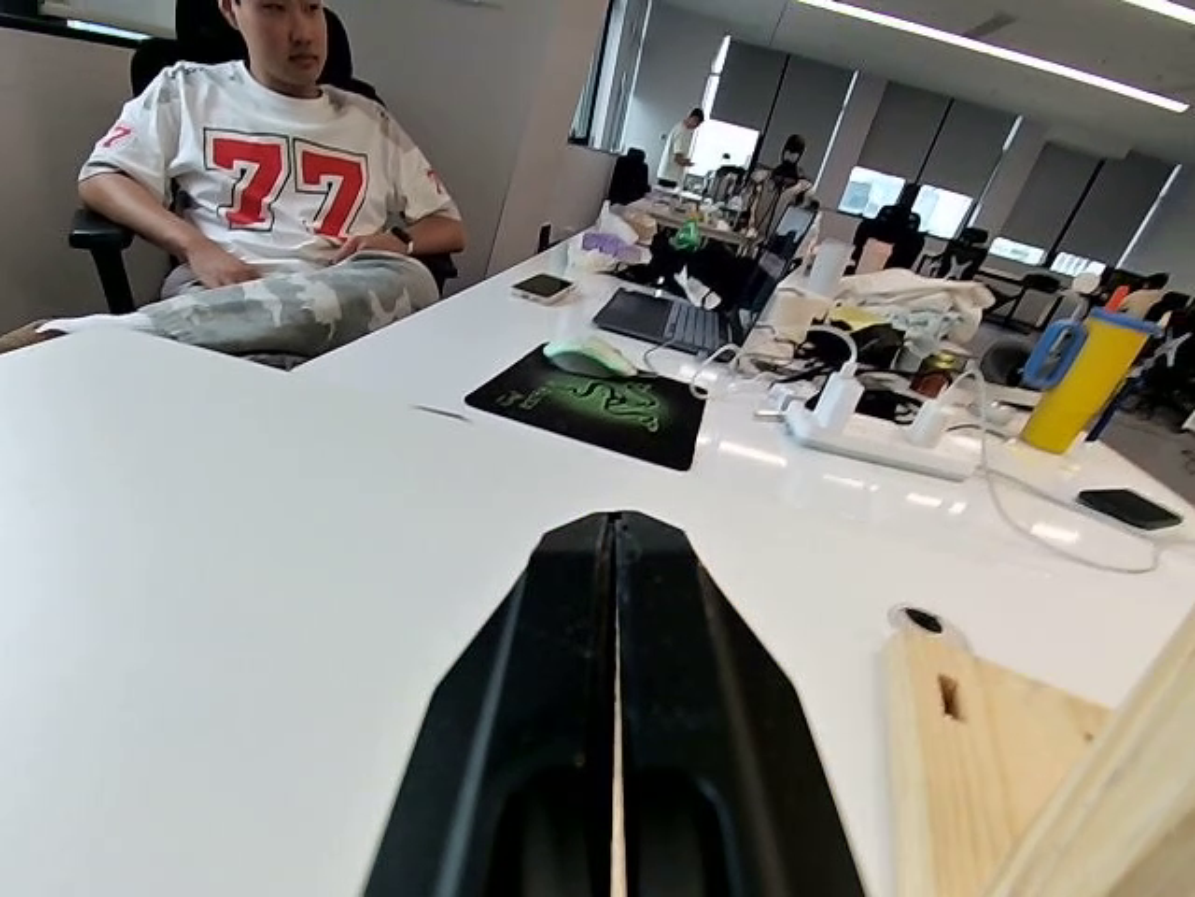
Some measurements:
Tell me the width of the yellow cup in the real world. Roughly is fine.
13 centimetres
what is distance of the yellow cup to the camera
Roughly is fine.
83 centimetres
